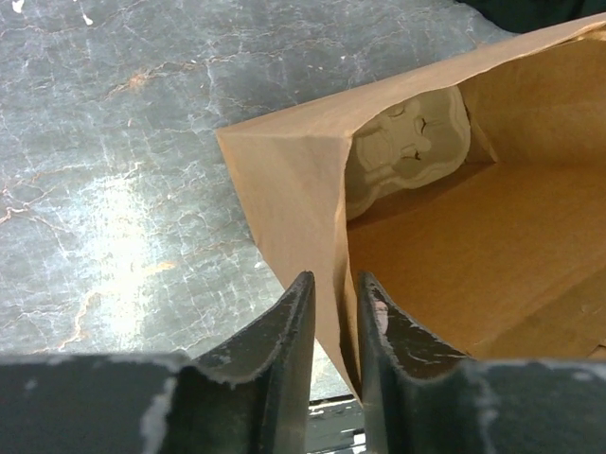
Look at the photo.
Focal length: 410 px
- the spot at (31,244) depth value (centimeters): 37.0
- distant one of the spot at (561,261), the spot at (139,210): spot at (139,210)
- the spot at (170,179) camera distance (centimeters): 39.0
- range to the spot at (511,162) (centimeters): 35.9
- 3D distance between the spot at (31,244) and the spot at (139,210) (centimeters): 9.0
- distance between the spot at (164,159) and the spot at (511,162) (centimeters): 31.8
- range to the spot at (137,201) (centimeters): 38.5
